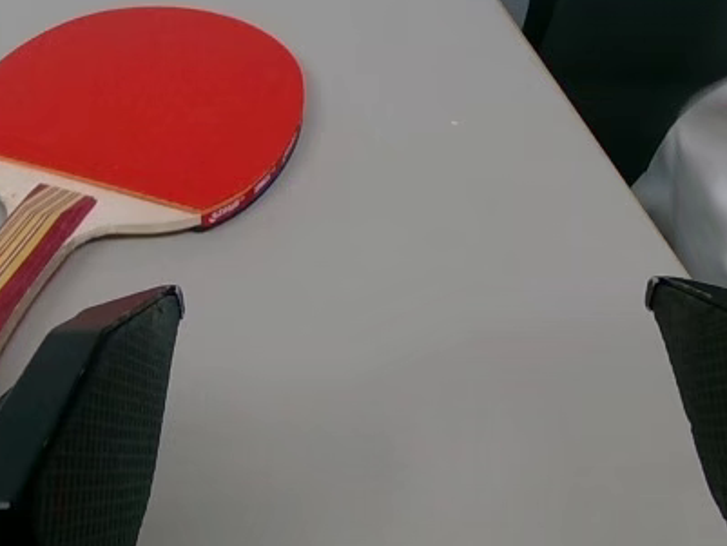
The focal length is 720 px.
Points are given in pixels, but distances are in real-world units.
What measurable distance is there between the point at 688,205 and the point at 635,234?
0.242ft

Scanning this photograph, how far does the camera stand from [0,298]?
0.24 metres

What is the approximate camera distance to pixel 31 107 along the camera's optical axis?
0.33 meters

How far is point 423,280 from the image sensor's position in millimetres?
292

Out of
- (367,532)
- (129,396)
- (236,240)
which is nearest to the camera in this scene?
(129,396)

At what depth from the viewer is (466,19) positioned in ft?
1.44

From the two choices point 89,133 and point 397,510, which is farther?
point 89,133

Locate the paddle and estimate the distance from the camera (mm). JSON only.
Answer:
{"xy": [133, 106], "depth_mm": 339}

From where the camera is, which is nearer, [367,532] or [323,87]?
[367,532]

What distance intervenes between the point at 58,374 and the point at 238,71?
1.032 ft

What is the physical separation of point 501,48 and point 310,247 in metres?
0.20

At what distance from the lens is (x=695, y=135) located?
382 mm

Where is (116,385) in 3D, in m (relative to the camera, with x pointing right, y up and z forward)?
(-0.027, -0.012, 0.077)

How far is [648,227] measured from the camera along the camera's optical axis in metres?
0.34

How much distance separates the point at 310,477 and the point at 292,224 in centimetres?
11.9

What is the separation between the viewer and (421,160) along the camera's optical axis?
0.34 meters

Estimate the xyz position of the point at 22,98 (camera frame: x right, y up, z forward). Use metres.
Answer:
(-0.163, 0.083, 0.333)

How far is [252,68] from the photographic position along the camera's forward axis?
365mm
